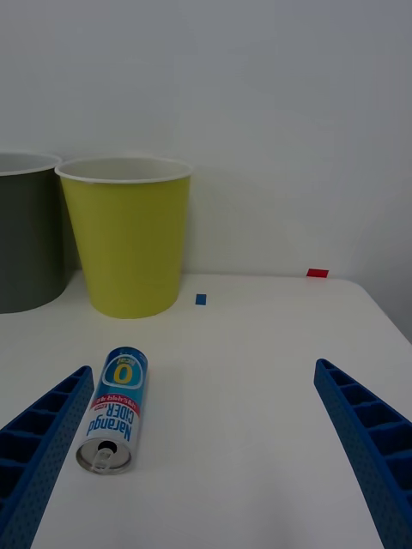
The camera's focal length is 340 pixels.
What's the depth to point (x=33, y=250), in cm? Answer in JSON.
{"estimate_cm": 52.6}

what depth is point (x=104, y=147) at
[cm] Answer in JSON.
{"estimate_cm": 59.2}

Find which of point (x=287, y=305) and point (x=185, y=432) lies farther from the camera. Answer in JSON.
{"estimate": "point (x=287, y=305)"}

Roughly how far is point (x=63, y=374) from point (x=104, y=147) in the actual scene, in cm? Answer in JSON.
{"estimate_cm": 38.7}

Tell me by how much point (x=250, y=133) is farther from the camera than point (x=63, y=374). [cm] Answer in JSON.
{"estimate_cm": 14.7}

